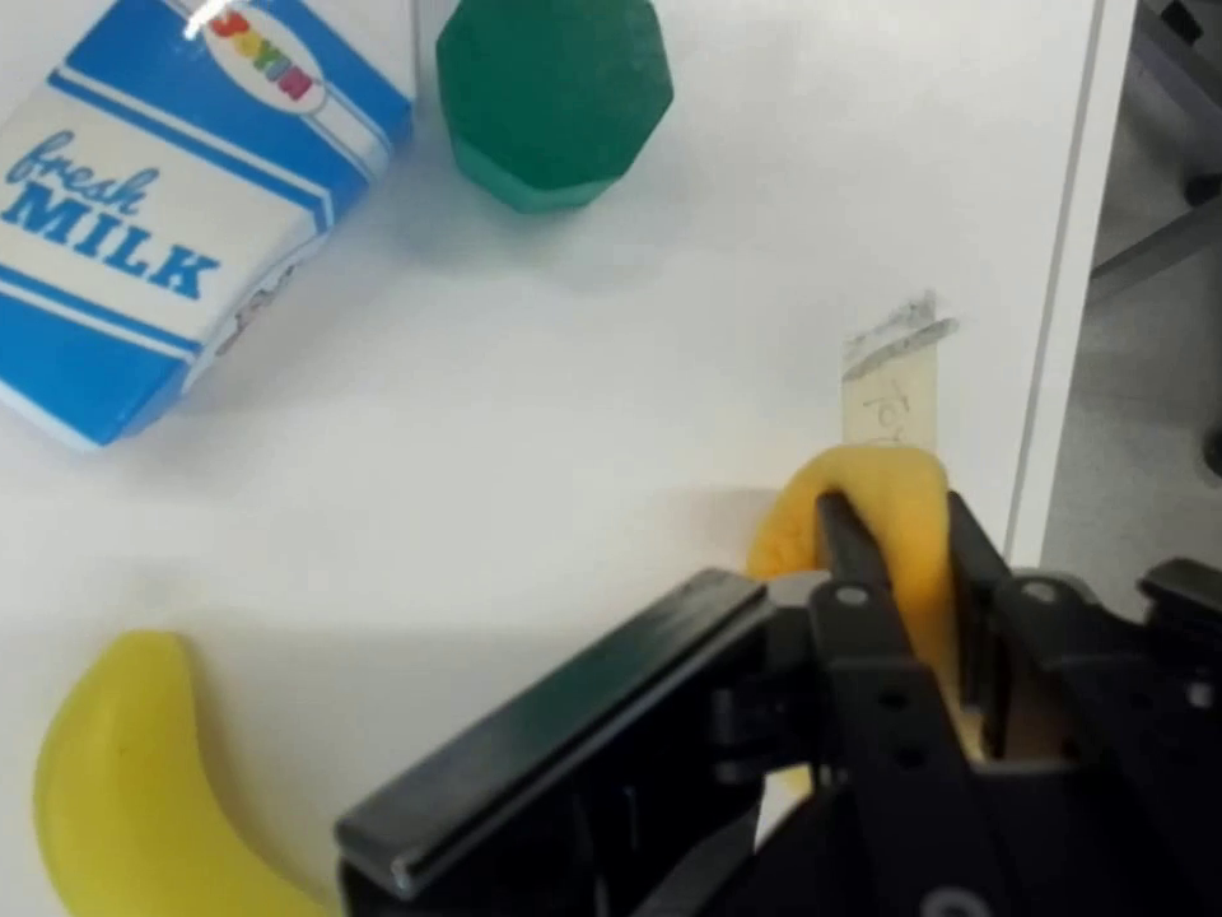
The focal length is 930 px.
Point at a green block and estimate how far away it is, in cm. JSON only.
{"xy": [553, 96], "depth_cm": 16.3}
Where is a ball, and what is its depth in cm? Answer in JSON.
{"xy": [895, 475], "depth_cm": 16.3}
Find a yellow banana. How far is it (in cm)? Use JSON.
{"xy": [145, 790], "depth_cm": 17.8}
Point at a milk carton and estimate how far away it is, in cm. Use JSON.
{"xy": [138, 215], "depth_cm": 14.3}
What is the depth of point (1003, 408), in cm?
24.6
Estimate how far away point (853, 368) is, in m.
0.233
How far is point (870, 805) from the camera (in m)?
0.083
